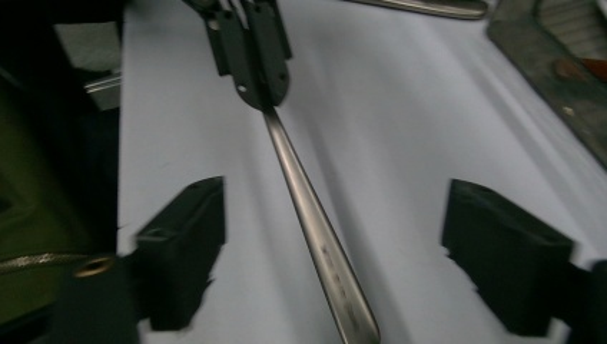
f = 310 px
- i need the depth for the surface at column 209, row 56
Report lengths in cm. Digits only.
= 23.6
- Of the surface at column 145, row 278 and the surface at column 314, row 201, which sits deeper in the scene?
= surface at column 314, row 201
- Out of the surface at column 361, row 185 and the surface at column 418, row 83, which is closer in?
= surface at column 361, row 185
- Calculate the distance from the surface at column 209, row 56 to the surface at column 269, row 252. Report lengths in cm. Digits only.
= 15.9
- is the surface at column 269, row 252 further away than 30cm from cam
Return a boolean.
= false
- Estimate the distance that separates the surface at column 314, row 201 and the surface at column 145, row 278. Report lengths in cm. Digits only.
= 7.5
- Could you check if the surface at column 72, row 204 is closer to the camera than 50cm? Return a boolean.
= true
